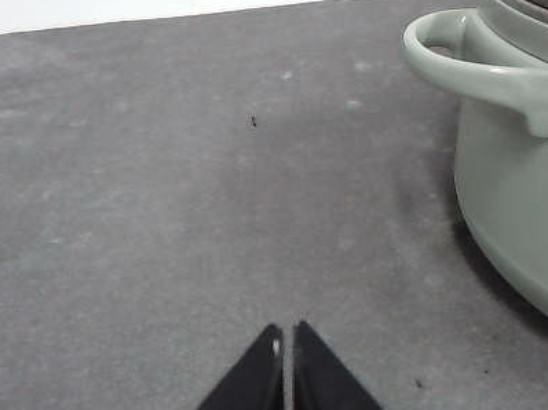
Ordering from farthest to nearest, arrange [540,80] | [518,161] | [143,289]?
1. [143,289]
2. [518,161]
3. [540,80]

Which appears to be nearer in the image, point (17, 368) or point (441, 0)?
point (17, 368)

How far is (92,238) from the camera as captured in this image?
37.2 centimetres

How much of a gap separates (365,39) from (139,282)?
14.60 inches

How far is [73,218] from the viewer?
0.391m

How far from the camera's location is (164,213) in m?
0.385

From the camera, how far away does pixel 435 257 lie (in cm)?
32.3

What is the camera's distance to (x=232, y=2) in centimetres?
71.5

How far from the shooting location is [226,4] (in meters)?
0.717

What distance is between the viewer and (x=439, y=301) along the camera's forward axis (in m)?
0.296

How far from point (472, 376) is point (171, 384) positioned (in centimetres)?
12.8

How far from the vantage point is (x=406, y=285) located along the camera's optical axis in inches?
12.13

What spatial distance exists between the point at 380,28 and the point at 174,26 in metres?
0.234

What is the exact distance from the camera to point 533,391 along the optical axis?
0.816ft

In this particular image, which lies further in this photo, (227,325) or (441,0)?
(441,0)

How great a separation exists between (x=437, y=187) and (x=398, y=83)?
15.8 centimetres

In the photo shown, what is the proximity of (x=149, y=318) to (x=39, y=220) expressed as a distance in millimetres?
127

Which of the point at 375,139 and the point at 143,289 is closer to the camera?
the point at 143,289

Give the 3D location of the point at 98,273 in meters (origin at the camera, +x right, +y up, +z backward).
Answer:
(-0.095, -0.037, -0.344)

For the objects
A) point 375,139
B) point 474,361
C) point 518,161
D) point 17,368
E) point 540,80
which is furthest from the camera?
point 375,139

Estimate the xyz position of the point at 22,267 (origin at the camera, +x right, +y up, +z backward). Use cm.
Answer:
(-13.9, -3.5, -35.5)

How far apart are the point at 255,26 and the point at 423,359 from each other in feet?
1.594

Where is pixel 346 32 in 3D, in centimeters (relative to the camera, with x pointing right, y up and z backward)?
(7.3, 17.4, -62.2)
